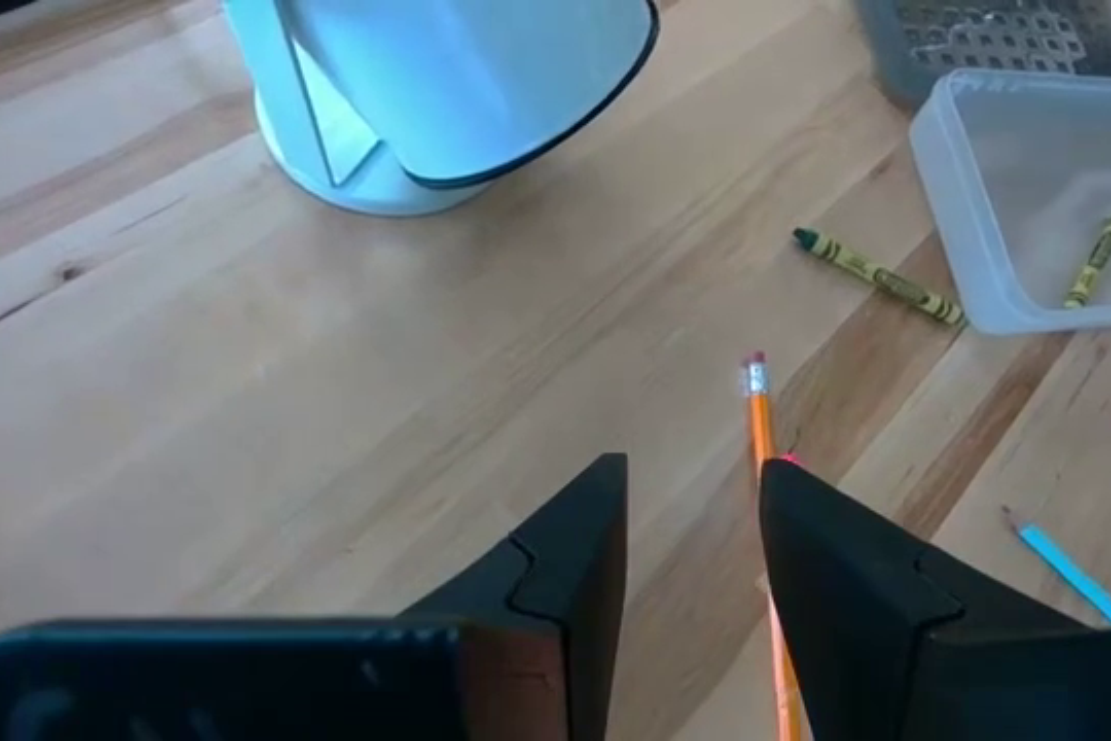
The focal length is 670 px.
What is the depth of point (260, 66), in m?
0.202
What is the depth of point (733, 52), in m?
0.349
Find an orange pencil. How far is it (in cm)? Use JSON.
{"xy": [756, 367], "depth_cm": 28.4}
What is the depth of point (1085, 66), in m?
0.408
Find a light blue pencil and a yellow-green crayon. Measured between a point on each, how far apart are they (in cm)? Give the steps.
Light blue pencil: pixel (1031, 534), depth ≈ 28.7 cm
Yellow-green crayon: pixel (819, 245), depth ≈ 31.4 cm
Offset across the image ≈ 15.6 cm
Depth offset = 31.4 - 28.7 = 2.7 cm
Straight-line distance = √(offset across the image² + depth offset²) = √(15.6² + 2.7²) = 15.8 cm
